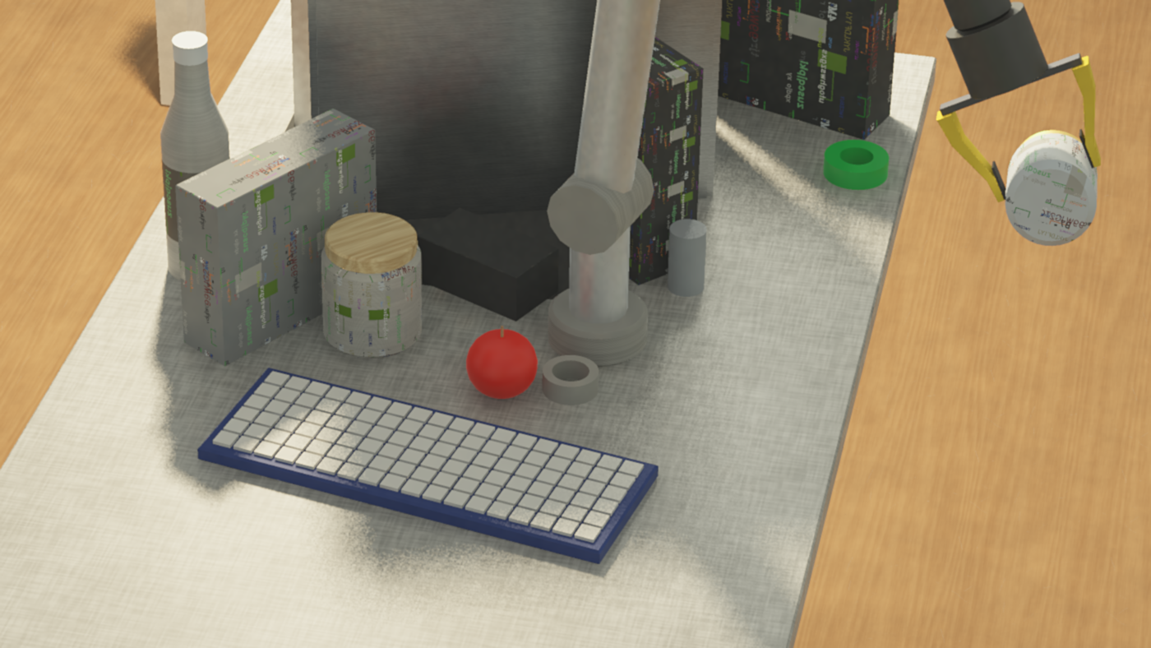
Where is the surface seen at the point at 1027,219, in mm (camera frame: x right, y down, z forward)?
(352, -81, 2674)

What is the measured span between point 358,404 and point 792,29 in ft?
2.143

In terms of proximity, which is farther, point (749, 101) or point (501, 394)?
point (749, 101)

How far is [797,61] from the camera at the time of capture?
3.293 metres

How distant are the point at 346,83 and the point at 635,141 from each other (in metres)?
0.332

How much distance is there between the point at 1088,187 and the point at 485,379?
550 mm

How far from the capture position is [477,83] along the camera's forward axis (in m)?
3.095

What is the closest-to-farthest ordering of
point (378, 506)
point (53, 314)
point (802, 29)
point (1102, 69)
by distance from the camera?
point (378, 506) < point (802, 29) < point (53, 314) < point (1102, 69)

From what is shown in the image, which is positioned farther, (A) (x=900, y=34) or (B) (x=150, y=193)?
(A) (x=900, y=34)

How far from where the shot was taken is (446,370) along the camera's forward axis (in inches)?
116.53

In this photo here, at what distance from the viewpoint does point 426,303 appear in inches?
119.98

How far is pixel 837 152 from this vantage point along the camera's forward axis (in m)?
3.240

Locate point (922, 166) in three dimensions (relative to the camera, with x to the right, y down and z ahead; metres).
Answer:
(0.464, -0.211, 4.596)

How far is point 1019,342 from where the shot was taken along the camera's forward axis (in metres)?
4.247

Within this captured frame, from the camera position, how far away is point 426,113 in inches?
122.20

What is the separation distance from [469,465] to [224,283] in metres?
0.275

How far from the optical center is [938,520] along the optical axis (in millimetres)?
3937
